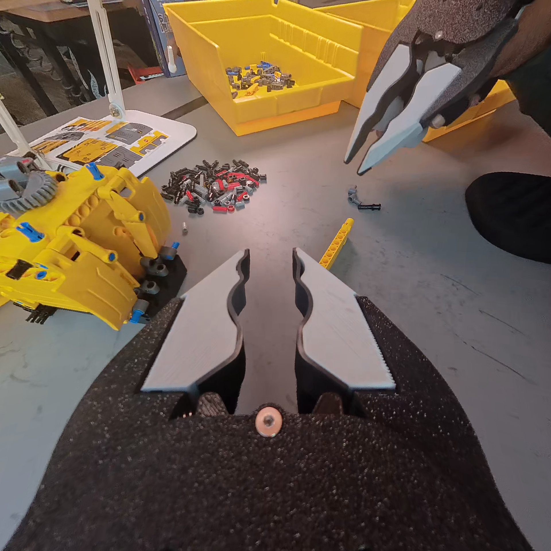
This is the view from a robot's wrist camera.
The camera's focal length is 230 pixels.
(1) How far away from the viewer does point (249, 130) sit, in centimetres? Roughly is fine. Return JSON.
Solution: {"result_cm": 35}
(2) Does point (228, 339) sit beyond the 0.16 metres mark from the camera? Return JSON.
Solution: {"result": false}
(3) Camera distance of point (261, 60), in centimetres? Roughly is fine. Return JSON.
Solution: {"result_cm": 51}
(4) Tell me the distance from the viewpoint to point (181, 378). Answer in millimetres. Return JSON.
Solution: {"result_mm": 65}
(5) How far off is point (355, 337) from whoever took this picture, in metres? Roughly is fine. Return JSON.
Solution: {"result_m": 0.08}
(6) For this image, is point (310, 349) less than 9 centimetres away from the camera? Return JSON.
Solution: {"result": true}
